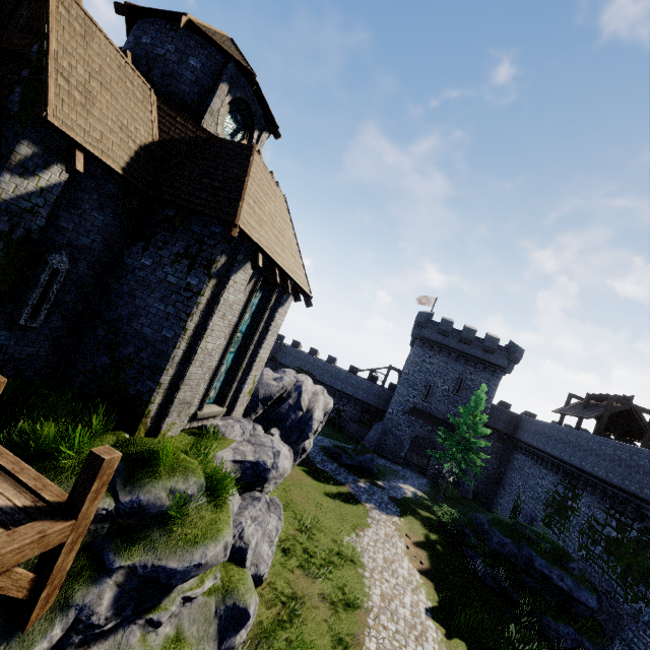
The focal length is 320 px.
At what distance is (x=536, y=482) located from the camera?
2886 cm

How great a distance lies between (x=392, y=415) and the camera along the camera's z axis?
123ft

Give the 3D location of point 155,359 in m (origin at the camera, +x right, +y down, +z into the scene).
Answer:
(-4.31, 0.87, 8.29)

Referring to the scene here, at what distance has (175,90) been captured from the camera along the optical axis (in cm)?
1059

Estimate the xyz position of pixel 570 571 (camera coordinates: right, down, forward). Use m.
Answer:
(12.82, 12.87, 16.98)

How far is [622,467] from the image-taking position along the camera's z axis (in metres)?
19.4

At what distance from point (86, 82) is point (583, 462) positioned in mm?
32207

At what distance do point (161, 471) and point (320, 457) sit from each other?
19.8 m

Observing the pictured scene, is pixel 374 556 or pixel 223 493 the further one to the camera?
pixel 374 556

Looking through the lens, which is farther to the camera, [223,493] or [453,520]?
[453,520]

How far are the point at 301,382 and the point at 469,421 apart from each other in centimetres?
1855

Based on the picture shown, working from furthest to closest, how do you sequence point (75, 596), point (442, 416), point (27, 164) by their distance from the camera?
1. point (442, 416)
2. point (27, 164)
3. point (75, 596)

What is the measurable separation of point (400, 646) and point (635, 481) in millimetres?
16559

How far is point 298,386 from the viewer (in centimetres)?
1600

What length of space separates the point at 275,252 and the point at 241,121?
6526mm

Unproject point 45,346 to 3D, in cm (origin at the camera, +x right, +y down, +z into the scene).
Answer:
(-712, 56, 827)

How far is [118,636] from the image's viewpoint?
599 centimetres

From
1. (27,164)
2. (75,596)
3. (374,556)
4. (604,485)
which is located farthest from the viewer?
(604,485)

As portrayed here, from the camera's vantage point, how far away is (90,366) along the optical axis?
8672 mm

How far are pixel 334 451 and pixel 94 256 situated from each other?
76.1 ft

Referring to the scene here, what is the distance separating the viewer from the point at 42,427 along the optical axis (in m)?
7.03

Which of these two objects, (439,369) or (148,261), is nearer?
(148,261)

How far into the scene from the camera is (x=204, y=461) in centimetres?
892
